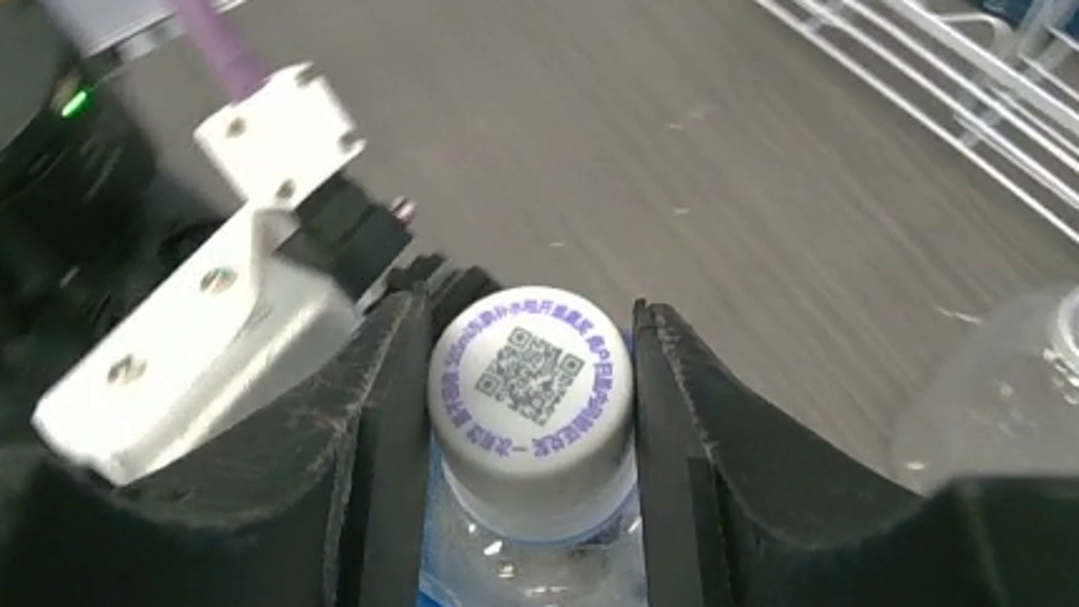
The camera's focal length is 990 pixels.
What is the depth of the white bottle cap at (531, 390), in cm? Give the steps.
Real size: about 3.6 cm
Edges: (531, 287), (531, 540)
Apparent size = 540 - 287 = 253 px
Depth = focal length * real size / apparent size = 990 * 3.6 / 253 = 14.1 cm
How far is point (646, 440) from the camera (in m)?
0.14
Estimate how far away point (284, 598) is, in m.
0.06
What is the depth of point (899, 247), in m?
0.54
